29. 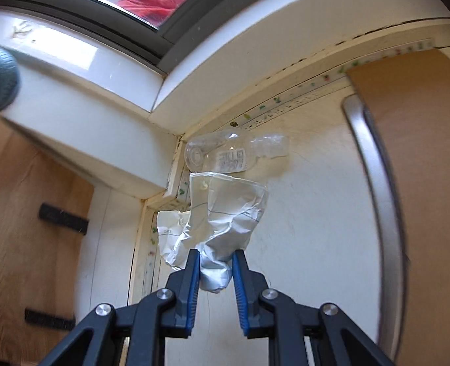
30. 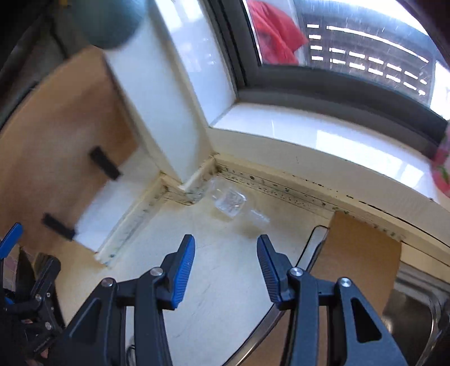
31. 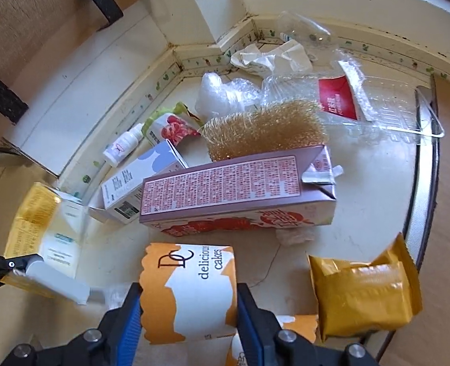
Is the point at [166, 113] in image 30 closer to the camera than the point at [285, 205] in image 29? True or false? False
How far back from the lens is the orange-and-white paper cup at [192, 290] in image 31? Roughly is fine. 4 inches
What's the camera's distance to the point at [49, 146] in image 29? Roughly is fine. 8 inches
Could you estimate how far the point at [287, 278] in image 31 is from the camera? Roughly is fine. 6 inches
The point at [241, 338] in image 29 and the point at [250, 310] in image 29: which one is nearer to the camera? The point at [250, 310] in image 29
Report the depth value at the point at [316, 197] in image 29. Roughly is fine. 7 inches
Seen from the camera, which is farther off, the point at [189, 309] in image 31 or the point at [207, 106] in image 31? The point at [207, 106] in image 31
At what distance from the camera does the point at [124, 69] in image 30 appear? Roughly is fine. 7 inches
